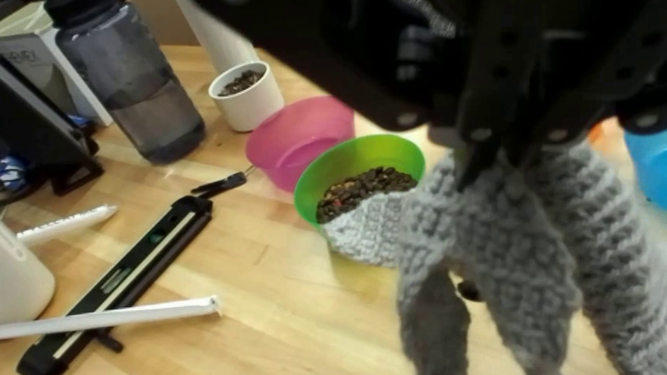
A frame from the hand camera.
How far into the scene is pixel (x=175, y=251), counting from the camera? In m, please.

0.477

How far into the scene is pixel (x=176, y=261), counting from the camera? In m, please.

0.478

How far into the scene is pixel (x=71, y=363), counting from the camera? In m, please.

0.422

How far into the scene is pixel (x=285, y=177), counting from the camera? In m, please.

0.508

How far into the scene is pixel (x=369, y=279), counting from the camera? In m, please.

0.384

How far into the scene is pixel (x=320, y=112), counting from the camera? In m, please.

0.567

camera to pixel (x=25, y=310) distance pls
In m, please.

0.482

